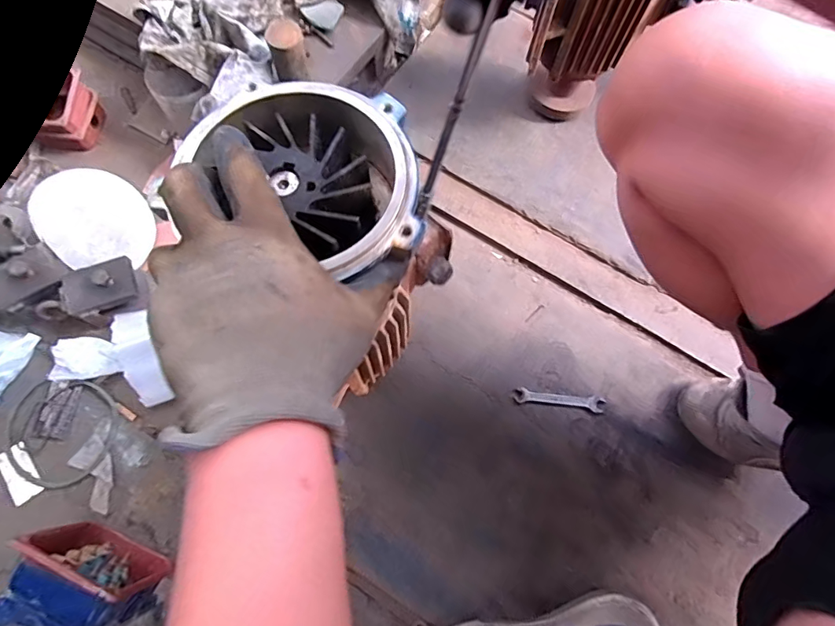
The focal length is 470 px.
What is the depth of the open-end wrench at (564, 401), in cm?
68.9
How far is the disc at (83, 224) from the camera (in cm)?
71.4
